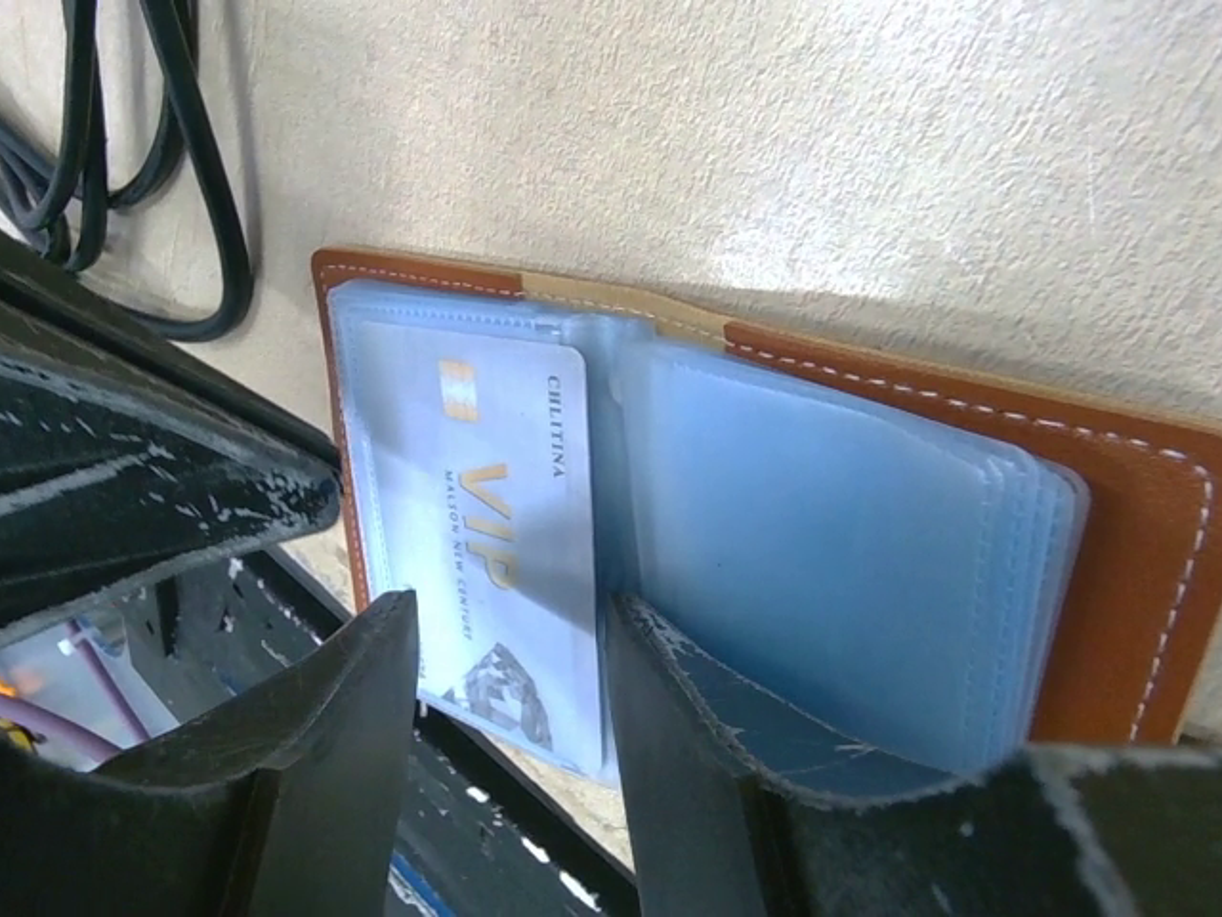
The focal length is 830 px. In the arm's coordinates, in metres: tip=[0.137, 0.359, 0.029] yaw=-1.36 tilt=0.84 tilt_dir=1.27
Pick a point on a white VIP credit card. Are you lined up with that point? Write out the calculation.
White VIP credit card: pixel (461, 402)
Where the gripper would land if lowered straight down: (529, 604)
Gap right in the picture ≈ -0.016 m
Gap up in the picture ≈ 0.035 m
Picture right, in the arm's axes = (cos(yaw), sin(yaw)) = (cos(-1.36), sin(-1.36)) = (0.209, -0.978)
Picture up, in the arm's axes = (-sin(yaw), cos(yaw)) = (0.978, 0.209)
Move = gap right · picture right + gap up · picture up = -0.016 · (0.209, -0.978) + 0.035 · (0.978, 0.209) = (0.031, 0.023) m
Goal = tip + move = (0.137, 0.359) + (0.031, 0.023) = (0.168, 0.382) m
Length of the move = √(0.031² + 0.023²) = 0.039 m
Lined up (within 0.02 m)? 0.039 ≥ 0.02, so no
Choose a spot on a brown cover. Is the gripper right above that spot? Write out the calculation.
Brown cover: pixel (1169, 469)
Where the gripper would land if lowered straight down: (529, 604)
Gap right in the picture ≈ 0.081 m
Gap up in the picture ≈ 0.050 m
Picture right, in the arm's axes = (cos(yaw), sin(yaw)) = (cos(-1.36), sin(-1.36)) = (0.209, -0.978)
Picture up, in the arm's axes = (-sin(yaw), cos(yaw)) = (0.978, 0.209)
Move = gap right · picture right + gap up · picture up = 0.081 · (0.209, -0.978) + 0.050 · (0.978, 0.209) = (0.066, -0.069) m
Goal = tip + move = (0.137, 0.359) + (0.066, -0.069) = (0.203, 0.290) m
Length of the move = √(0.066² + (-0.069)²) = 0.095 m
Lined up (within 0.02 m)? 0.095 ≥ 0.02, so no
